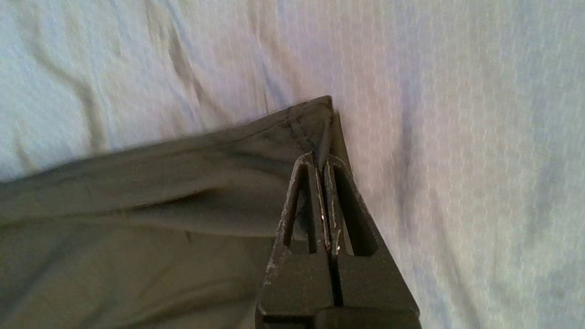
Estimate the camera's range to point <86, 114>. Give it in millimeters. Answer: 219
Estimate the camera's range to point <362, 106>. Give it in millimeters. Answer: 176
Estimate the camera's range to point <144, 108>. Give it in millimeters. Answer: 211
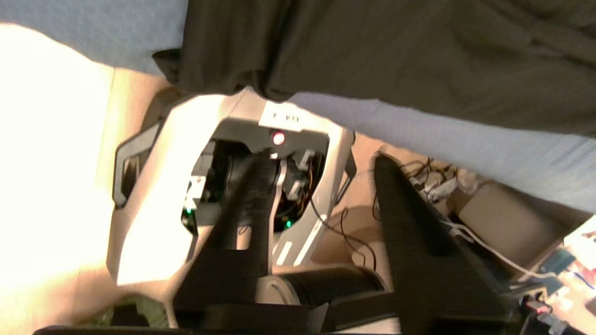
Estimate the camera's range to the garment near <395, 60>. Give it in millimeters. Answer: 236
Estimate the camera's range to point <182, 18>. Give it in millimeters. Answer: 178
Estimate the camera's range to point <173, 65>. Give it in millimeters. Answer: 198
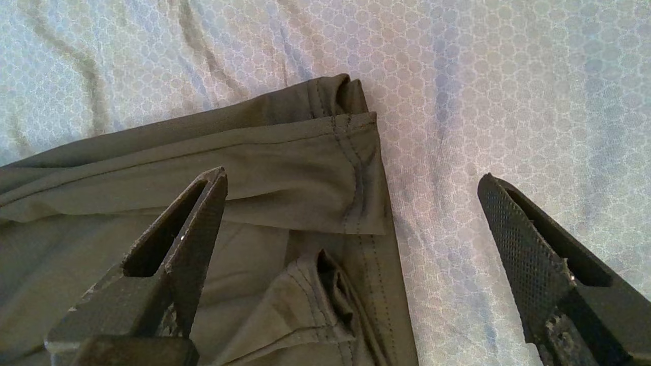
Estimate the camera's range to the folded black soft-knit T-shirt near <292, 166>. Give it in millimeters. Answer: 177
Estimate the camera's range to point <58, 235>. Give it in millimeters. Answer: 213
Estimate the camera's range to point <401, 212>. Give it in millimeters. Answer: 170
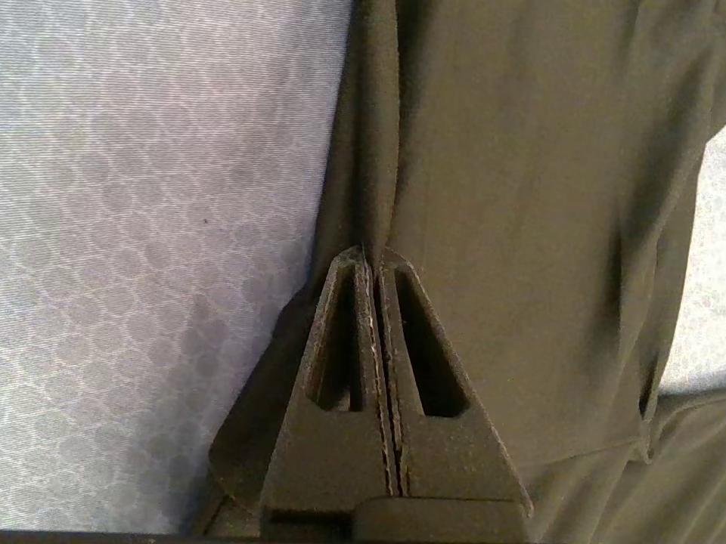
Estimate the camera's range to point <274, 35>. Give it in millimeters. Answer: 126
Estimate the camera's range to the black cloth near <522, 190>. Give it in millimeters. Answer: 174
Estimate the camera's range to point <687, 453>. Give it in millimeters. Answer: 240
